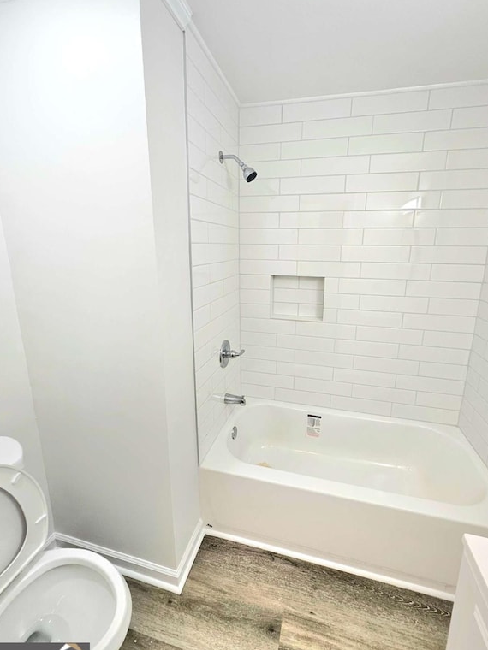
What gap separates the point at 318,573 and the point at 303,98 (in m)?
2.58

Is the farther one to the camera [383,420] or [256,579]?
[383,420]

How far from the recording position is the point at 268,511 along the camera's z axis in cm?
158

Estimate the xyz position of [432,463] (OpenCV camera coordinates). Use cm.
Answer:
(121, 89, 189)

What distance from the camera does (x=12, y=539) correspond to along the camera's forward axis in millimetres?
1121

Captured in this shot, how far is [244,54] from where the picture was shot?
134 cm

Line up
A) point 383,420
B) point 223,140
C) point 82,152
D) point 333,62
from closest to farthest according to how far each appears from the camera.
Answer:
point 82,152
point 333,62
point 223,140
point 383,420

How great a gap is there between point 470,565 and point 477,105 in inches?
80.1

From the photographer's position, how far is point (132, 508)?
139cm

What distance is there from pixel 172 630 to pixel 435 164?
260 cm

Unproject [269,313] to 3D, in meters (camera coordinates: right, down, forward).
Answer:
(0.18, -0.09, 2.10)

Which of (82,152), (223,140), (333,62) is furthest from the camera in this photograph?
(223,140)

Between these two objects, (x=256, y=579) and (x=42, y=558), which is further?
(x=256, y=579)

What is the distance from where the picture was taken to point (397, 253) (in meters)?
1.77

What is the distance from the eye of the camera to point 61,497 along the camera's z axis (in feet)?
4.96

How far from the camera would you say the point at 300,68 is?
1430 mm

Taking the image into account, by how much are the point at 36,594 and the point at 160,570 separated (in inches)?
19.8

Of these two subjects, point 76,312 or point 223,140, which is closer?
point 76,312

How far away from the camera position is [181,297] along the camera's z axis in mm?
1280

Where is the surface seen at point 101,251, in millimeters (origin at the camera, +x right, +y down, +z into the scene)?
(-528, -276, 1114)

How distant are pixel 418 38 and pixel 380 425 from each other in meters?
2.08

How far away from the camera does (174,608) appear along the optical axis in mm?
1373

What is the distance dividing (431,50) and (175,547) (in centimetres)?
253
